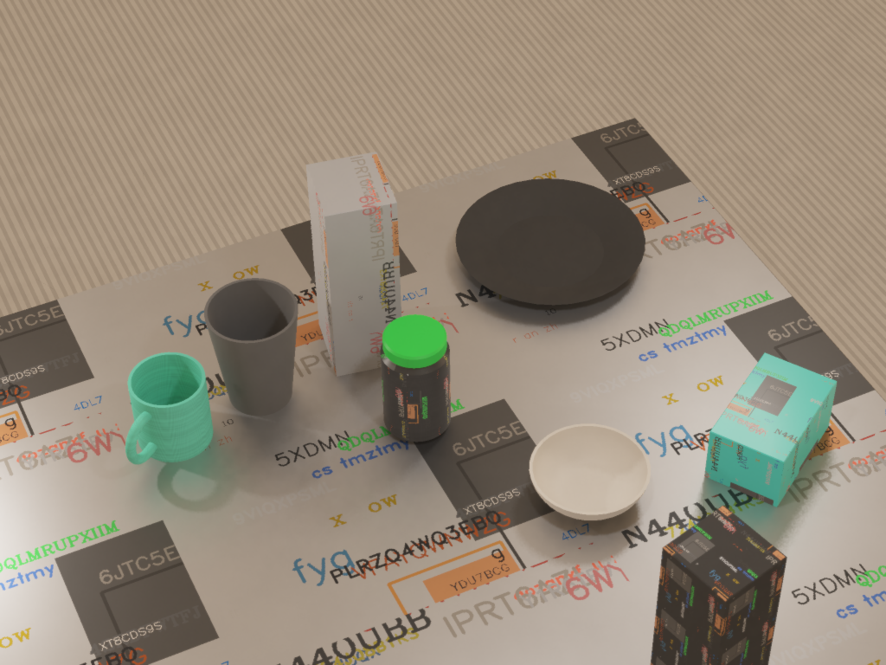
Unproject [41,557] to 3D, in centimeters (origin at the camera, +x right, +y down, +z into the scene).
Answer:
(-36.5, 20.4, 174.7)

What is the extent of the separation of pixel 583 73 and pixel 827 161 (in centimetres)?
52.2

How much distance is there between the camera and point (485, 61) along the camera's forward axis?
12.543 ft

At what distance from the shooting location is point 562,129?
3667 millimetres

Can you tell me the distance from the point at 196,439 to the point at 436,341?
0.249 m

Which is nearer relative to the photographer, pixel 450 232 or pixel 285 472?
pixel 285 472

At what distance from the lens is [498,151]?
3.621 m

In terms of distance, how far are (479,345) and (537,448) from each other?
0.182 meters

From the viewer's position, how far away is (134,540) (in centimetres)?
175.9

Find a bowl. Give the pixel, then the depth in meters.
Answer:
(589, 471), 1.806 meters

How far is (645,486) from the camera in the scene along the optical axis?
69.04 inches

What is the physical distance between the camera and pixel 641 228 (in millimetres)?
2028

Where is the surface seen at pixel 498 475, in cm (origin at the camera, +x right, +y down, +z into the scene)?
(5.2, 13.5, 181.0)

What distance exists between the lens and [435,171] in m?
3.583

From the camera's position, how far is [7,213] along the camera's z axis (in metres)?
3.514

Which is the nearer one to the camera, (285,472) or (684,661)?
(684,661)

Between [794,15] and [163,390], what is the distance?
7.856 ft
